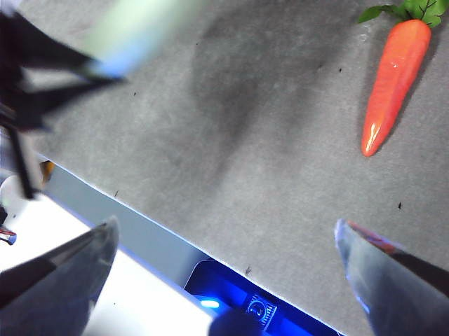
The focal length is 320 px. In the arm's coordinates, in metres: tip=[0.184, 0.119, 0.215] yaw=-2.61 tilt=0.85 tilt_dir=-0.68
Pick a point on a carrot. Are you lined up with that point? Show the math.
Carrot: pixel (409, 38)
Spot straight below the gripper: (304, 272)
Gap right in the image: about 0.125 m
Gap up in the image: about 0.206 m
Image right, in the arm's axes = (cos(yaw), sin(yaw)) = (cos(-2.61), sin(-2.61)) = (-0.862, -0.507)
Image up, in the arm's axes = (-sin(yaw), cos(yaw)) = (0.507, -0.862)
Move = gap right * image right + gap up * image up = 0.125 * (-0.862, -0.507) + 0.206 * (0.507, -0.862) = (-0.003, -0.241) m
New position = tip + move = (0.184, 0.119) + (-0.003, -0.241) = (0.181, -0.122) m
Length of the move = sqrt((-0.003)^2 + (-0.241)^2) = 0.241 m
Lined up (within 0.02 m)? 0.241 >= 0.02, so no
